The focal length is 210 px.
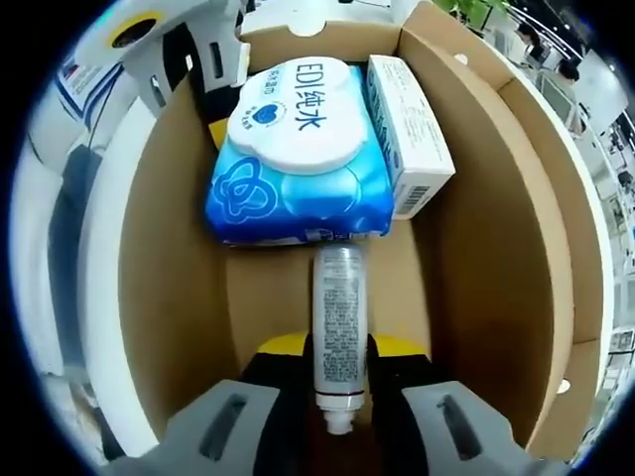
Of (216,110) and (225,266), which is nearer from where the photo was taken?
(216,110)

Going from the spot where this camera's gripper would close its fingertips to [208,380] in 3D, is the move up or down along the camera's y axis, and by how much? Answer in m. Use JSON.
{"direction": "down", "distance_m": 0.019}

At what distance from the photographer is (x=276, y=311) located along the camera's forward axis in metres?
0.123

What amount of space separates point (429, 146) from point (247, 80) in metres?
0.121

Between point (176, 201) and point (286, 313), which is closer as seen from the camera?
point (176, 201)

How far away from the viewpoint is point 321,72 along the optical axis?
0.100m

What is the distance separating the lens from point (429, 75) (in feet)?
0.292

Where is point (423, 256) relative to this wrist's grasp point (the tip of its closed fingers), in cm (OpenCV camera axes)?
(5.0, -4.6, 0.3)

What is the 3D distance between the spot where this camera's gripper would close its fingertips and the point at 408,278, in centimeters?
5.1

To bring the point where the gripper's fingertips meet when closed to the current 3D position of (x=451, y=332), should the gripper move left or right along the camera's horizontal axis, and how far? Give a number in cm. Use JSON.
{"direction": "right", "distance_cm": 6.2}

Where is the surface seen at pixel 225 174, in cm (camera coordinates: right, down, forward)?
(-5.2, -3.3, 9.0)

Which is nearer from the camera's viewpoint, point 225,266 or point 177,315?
point 177,315

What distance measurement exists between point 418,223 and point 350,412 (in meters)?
0.127

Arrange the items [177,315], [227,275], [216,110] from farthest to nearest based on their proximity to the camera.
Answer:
[227,275]
[216,110]
[177,315]

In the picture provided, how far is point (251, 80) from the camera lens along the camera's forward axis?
100 mm

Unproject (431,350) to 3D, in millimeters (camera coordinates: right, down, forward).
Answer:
(68, 74, 117)

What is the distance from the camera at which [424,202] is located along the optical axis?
108 mm

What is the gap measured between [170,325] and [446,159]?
14.4cm

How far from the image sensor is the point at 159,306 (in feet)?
0.200

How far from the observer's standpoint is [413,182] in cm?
8.8

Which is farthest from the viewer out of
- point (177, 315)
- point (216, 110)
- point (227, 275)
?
point (227, 275)

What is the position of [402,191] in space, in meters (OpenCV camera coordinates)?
(0.035, -0.025, 0.096)

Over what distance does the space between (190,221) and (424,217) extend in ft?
0.470

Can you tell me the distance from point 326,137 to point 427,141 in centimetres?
4.7

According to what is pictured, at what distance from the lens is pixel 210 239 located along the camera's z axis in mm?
116

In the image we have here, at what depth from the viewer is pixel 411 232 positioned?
0.449ft

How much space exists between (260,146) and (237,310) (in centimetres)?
10.2
